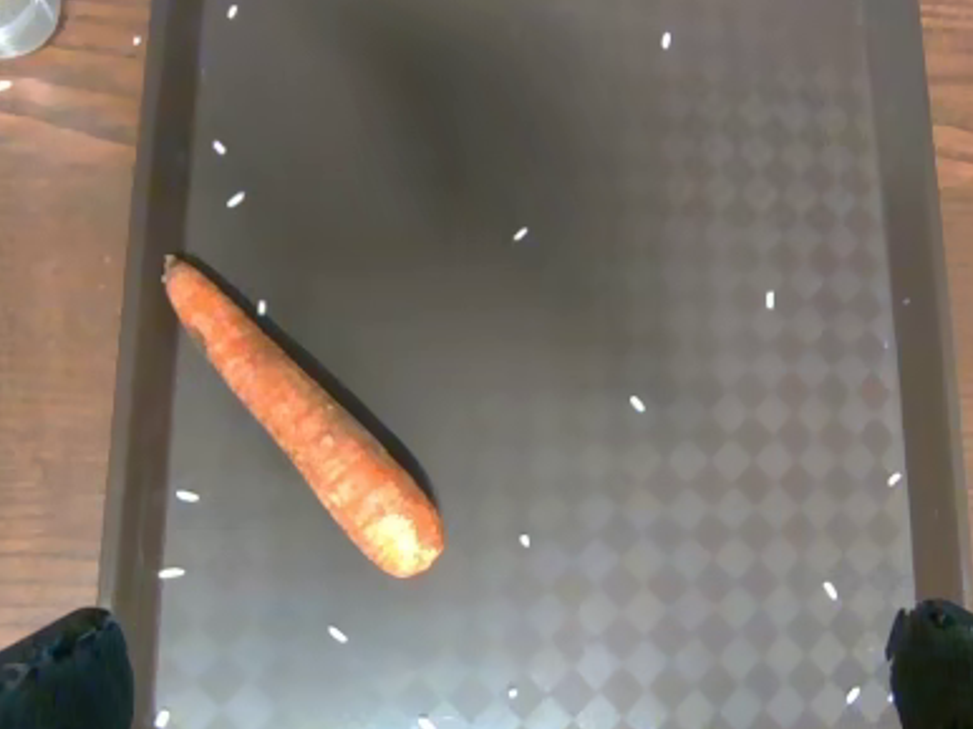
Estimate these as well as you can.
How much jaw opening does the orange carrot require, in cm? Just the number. 2
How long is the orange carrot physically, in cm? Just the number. 13
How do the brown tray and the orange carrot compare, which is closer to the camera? orange carrot
